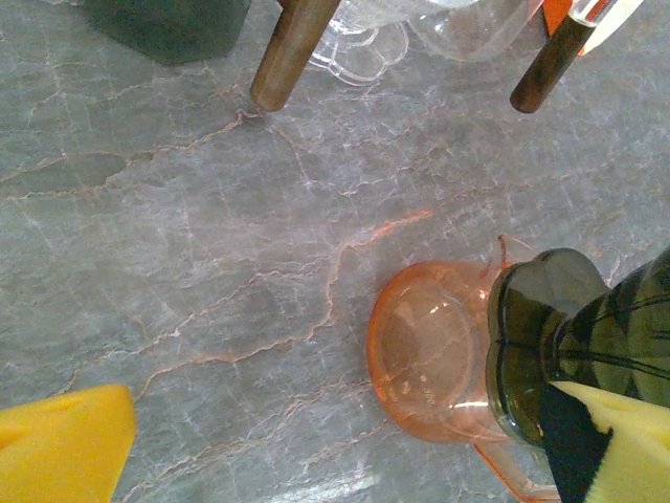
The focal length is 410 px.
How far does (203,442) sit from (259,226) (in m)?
0.11

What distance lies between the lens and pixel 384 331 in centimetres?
22.5

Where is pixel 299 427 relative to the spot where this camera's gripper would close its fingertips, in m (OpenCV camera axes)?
(-0.016, 0.054, 0.115)

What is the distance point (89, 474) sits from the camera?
0.260 feet

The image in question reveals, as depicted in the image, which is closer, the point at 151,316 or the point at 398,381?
the point at 151,316

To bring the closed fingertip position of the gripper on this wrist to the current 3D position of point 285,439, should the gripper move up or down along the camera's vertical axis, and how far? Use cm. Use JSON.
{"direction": "down", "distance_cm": 5.8}

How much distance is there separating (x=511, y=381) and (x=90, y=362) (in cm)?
17.1

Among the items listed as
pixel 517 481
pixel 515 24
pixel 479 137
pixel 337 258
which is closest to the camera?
pixel 337 258

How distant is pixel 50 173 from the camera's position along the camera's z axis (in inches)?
7.12

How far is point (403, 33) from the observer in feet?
0.94

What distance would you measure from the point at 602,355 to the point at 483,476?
16.6cm

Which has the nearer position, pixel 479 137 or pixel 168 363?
pixel 168 363

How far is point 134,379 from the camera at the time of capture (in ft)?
0.59

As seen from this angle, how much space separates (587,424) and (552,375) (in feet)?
0.29

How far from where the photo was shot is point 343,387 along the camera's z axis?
0.736 feet

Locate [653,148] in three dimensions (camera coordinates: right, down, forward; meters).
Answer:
(0.353, -0.114, 0.445)

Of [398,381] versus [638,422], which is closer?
[638,422]

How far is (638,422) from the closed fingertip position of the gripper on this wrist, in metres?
0.06

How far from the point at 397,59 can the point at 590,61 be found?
0.27 metres

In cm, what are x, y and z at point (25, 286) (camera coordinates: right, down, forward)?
(-12.6, 1.4, 16.9)

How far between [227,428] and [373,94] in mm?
219

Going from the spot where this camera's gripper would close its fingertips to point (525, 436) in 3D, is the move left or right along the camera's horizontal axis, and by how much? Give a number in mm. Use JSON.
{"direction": "right", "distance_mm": 71}

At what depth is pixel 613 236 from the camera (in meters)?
0.38

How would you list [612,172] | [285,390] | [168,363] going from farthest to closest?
[612,172], [285,390], [168,363]

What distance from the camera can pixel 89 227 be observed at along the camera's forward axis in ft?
0.60

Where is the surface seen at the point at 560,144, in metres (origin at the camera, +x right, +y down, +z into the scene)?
(0.206, -0.097, 0.364)

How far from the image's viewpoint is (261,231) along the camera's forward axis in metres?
0.22
